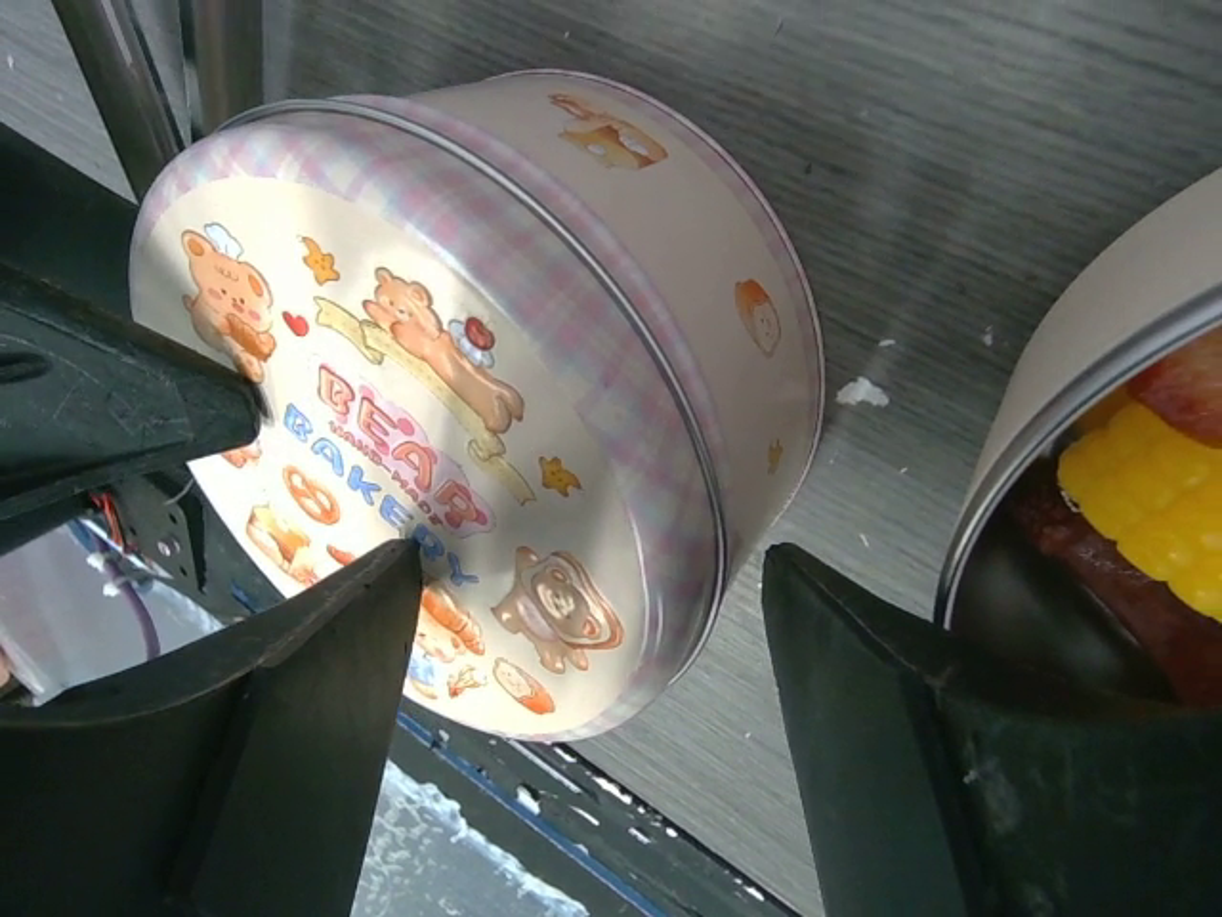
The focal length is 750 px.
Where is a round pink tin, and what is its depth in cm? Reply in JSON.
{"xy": [516, 306], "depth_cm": 10.3}
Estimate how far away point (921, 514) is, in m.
0.166
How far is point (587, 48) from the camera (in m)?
0.154
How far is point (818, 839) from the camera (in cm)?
11.3
